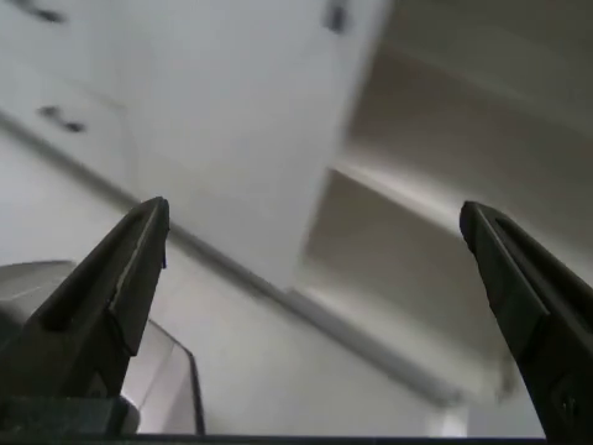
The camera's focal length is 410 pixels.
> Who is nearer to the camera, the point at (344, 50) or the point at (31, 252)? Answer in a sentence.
I'd say the point at (344, 50).
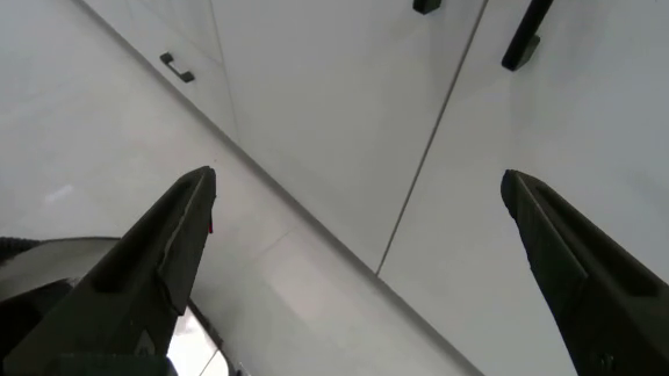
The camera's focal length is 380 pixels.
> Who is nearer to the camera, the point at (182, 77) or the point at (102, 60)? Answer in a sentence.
I'd say the point at (182, 77).
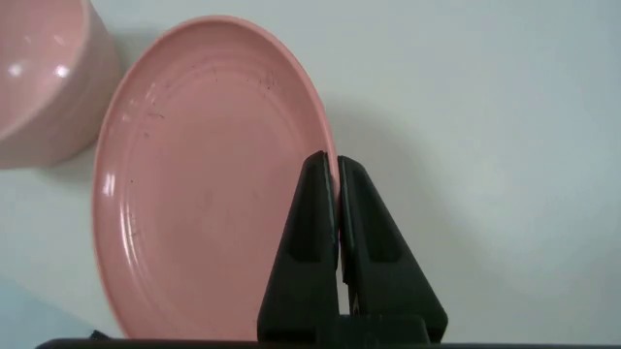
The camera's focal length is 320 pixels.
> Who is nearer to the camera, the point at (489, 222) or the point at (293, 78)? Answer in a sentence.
I'd say the point at (293, 78).
